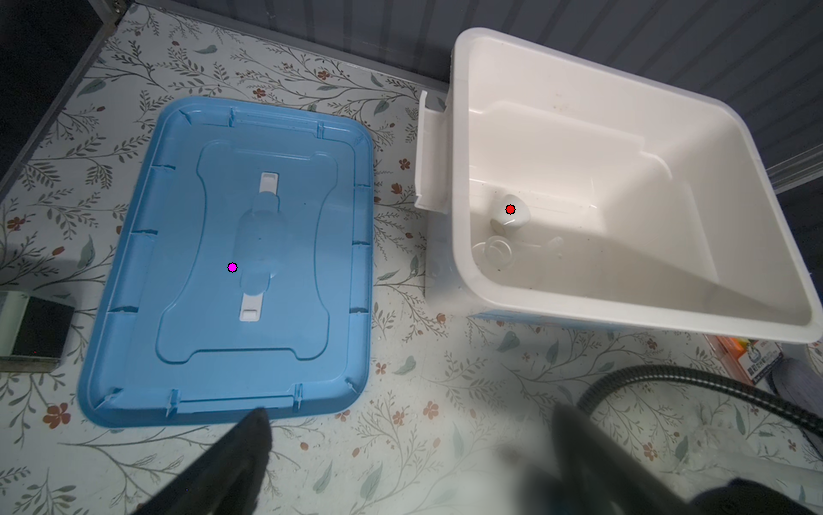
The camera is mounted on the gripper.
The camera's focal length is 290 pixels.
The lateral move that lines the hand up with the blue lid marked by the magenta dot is 18.8 centimeters to the left.
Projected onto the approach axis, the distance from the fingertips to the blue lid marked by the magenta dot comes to 21.1 centimeters.
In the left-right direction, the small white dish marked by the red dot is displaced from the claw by 13.0 centimeters to the right.
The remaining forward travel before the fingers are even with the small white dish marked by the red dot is 29.1 centimeters.
